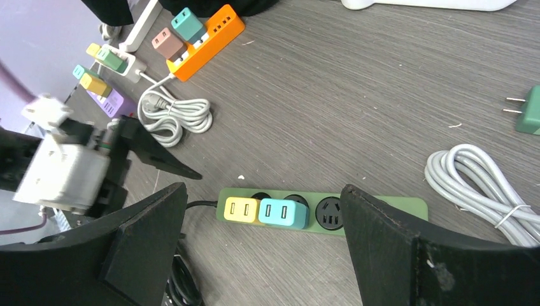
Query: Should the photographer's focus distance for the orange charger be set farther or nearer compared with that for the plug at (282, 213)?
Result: Farther.
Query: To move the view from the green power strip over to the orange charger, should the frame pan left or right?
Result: Left.
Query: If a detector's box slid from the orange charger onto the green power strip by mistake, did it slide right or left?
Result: Right.
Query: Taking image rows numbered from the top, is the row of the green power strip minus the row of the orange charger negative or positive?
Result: Positive.
